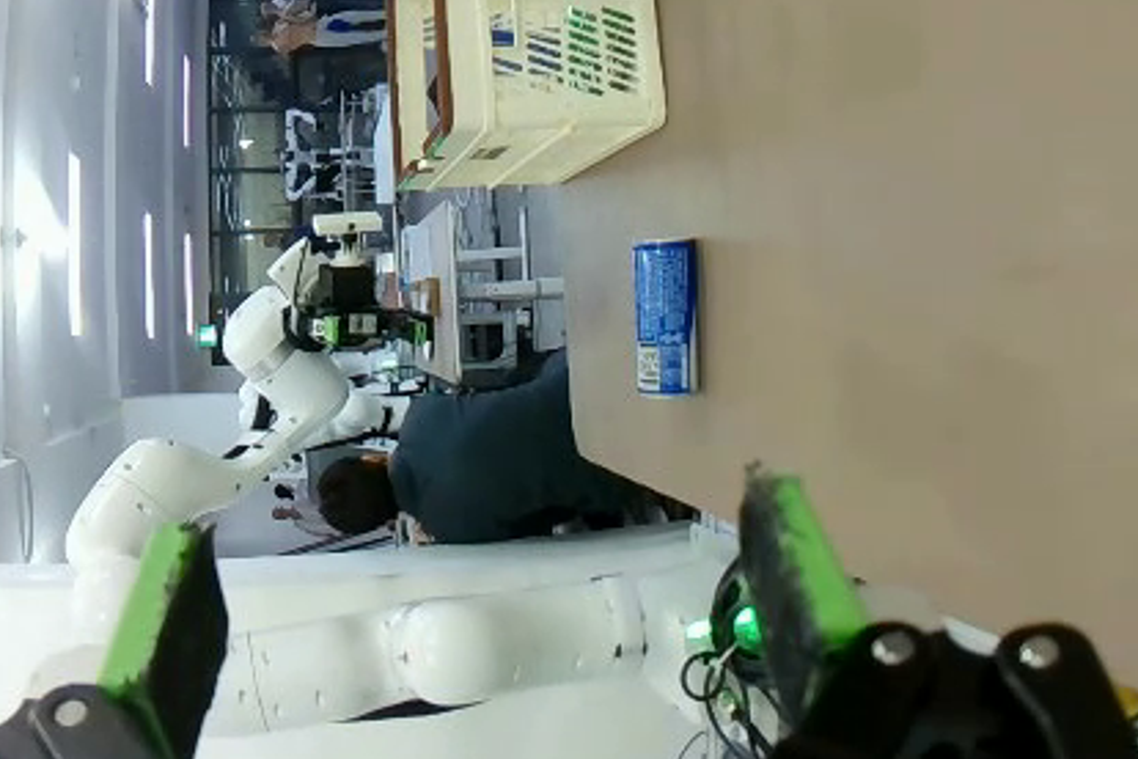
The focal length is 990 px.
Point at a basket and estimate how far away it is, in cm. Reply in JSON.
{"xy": [534, 23], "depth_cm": 85.3}
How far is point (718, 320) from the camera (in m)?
0.790
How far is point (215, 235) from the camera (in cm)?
501.3
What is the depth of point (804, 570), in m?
0.112
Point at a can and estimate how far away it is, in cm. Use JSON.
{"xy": [663, 317], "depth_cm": 81.3}
